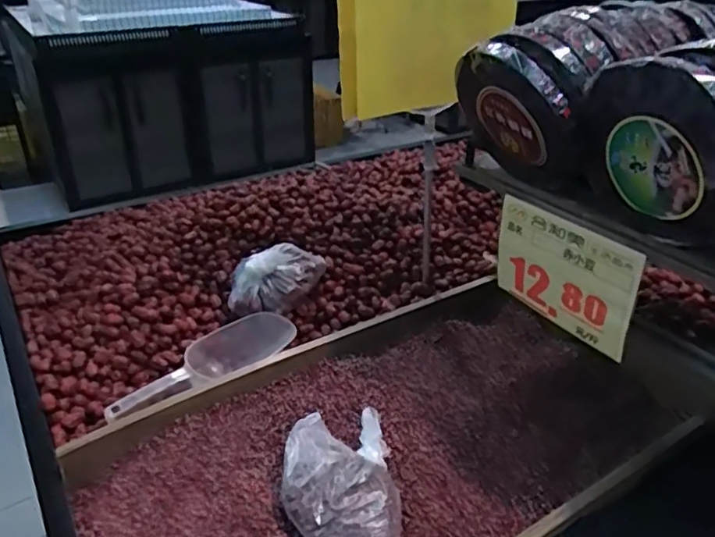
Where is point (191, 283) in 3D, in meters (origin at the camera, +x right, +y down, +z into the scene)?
(-0.286, 0.026, 1.051)

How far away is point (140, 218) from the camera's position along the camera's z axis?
1.34 metres

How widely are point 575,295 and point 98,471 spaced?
63.8 cm

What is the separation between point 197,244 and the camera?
3.684 feet

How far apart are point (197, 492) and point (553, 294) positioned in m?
0.51

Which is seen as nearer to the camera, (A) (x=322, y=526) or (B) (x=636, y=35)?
(A) (x=322, y=526)

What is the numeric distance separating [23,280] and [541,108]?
3.247 feet

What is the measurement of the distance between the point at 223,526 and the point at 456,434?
0.31 metres

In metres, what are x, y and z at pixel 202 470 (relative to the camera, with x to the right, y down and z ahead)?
(-0.190, 0.247, 0.745)

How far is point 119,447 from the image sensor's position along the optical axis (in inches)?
30.39

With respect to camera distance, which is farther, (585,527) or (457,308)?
(457,308)

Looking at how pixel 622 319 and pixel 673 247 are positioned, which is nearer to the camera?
pixel 673 247

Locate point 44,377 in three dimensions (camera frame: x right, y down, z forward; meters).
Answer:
(-0.471, 0.164, 0.914)

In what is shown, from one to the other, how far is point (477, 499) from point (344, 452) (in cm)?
16.9

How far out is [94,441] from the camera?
763mm

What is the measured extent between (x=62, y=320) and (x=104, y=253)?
17.4 centimetres

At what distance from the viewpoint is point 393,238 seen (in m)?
1.15

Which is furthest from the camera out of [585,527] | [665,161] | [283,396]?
[283,396]

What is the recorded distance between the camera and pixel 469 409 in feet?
2.76

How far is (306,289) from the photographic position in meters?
1.02

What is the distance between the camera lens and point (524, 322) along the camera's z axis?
3.437 ft

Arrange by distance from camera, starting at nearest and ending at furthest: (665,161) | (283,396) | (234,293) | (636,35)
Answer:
(665,161) < (636,35) < (283,396) < (234,293)

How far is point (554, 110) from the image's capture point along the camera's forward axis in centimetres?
66.8
